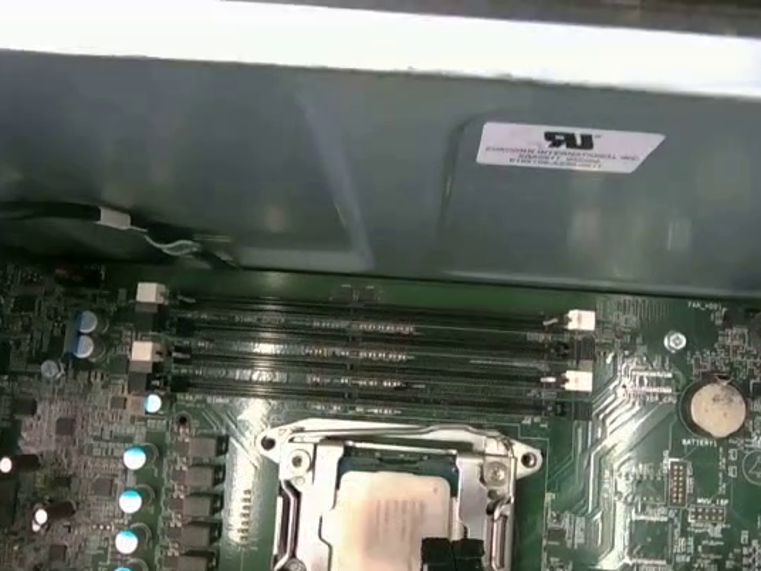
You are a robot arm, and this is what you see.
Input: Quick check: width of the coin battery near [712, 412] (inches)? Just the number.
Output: 0.9
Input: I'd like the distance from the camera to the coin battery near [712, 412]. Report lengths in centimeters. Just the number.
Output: 19.9
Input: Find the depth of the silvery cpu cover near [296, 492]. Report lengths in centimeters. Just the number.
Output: 19.8
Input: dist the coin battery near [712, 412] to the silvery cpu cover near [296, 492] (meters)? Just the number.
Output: 0.150
